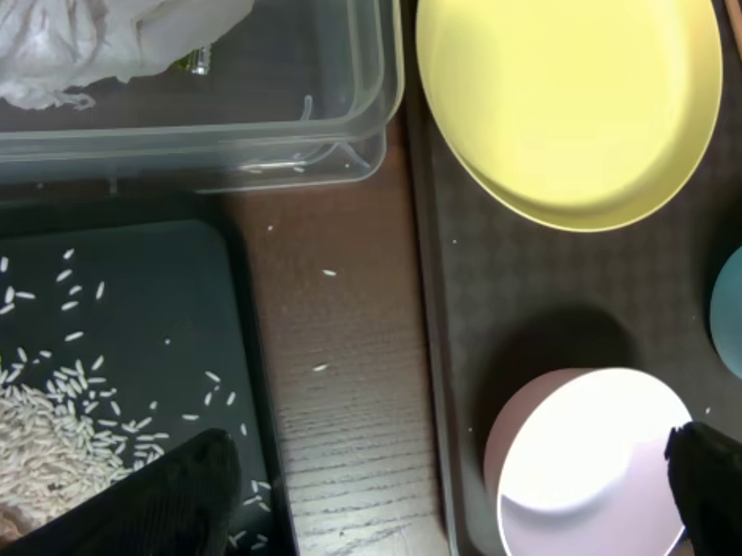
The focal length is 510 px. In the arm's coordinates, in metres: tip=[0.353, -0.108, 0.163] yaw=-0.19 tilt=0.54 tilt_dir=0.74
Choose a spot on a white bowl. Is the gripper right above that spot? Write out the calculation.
White bowl: at (577, 479)
Where the gripper would land: (330, 329)
Offset right in the picture ~ 0.141 m
Offset up in the picture ~ -0.092 m
Picture right, in the arm's axes = (cos(yaw), sin(yaw)) = (cos(-0.19), sin(-0.19)) = (0.982, -0.189)
Picture up, in the arm's axes = (-sin(yaw), cos(yaw)) = (0.189, 0.982)
Move = offset right * picture right + offset up * picture up = 0.141 * (0.982, -0.189) + (-0.092) * (0.189, 0.982) = (0.121, -0.117) m
Target = tip + move = (0.353, -0.108) + (0.121, -0.117) = (0.474, -0.225) m
Length of the move = sqrt(0.121**2 + (-0.117)**2) = 0.168 m
Lined up (within 0.02 m)? 0.168 >= 0.02, so no
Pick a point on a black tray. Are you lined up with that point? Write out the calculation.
Black tray: at (169, 324)
Where the gripper would land: (330, 329)
Offset right in the picture ~ -0.072 m
Offset up in the picture ~ 0.005 m
Picture right, in the arm's axes = (cos(yaw), sin(yaw)) = (cos(-0.19), sin(-0.19)) = (0.982, -0.189)
Picture up, in the arm's axes = (-sin(yaw), cos(yaw)) = (0.189, 0.982)
Move = offset right * picture right + offset up * picture up = -0.072 * (0.982, -0.189) + 0.005 * (0.189, 0.982) = (-0.070, 0.019) m
Target = tip + move = (0.353, -0.108) + (-0.070, 0.019) = (0.283, -0.089) m
Length of the move = sqrt((-0.070)**2 + 0.019**2) = 0.073 m
Lined up (within 0.02 m)? 0.073 >= 0.02, so no
